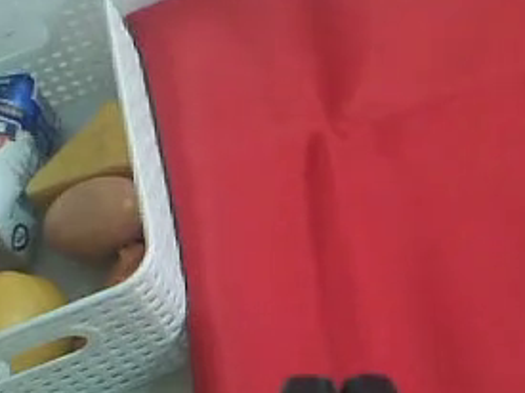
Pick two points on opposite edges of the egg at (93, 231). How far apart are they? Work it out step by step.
Real span ≈ 3.9 cm
Edge pixels: (85, 182), (98, 259)
Span in pixels = √((98 - 85)² + (259 - 182)²) = 78 px
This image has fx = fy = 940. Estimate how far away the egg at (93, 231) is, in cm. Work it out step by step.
Distance = focal length × real span / span in pixels = 940 × 3.9 / 78 = 47.0 cm
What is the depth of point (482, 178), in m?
0.446
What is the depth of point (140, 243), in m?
0.457
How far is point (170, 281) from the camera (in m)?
0.401
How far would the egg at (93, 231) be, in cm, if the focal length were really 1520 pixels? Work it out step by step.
Distance = focal length × real span / span in pixels = 1520 × 3.9 / 78 = 76.0 cm
